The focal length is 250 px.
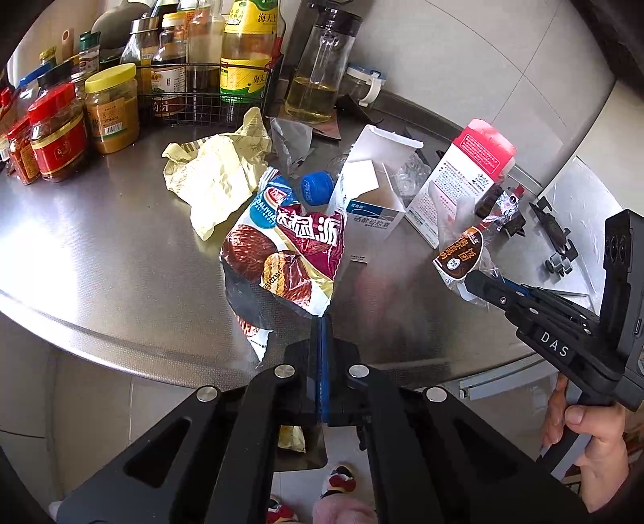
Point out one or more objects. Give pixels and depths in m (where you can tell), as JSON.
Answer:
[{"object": "steel counter", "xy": [101, 250]}, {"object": "black wire rack", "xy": [209, 97]}, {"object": "brown label", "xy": [463, 252], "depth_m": 0.174}, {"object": "open white box", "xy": [374, 194], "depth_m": 0.161}, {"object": "crumpled yellow bag", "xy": [217, 173], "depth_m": 0.169}, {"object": "blue bottle cap", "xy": [317, 188], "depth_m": 0.209}]

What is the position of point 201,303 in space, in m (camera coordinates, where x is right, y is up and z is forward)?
(-0.087, -0.031, 0.160)

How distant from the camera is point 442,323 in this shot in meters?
0.21

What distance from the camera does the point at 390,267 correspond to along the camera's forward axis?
23.2 centimetres

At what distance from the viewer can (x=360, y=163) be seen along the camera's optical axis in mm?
175

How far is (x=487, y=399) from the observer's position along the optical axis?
3.445 ft

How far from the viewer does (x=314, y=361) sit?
8.6 cm

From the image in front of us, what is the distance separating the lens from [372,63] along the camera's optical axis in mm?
434

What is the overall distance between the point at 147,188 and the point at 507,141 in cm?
34.8

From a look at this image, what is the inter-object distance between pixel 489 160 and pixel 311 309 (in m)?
0.20

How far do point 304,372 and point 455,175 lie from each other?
22.7 cm

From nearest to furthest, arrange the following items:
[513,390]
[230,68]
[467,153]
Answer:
1. [467,153]
2. [230,68]
3. [513,390]

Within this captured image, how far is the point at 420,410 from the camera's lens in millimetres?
62

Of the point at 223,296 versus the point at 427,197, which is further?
the point at 427,197

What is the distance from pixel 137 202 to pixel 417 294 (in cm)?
28.8

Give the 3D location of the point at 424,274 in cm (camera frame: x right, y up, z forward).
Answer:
(10.5, -1.5, 24.2)

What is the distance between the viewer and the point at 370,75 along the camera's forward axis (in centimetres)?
37.0

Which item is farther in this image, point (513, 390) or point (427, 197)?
point (513, 390)
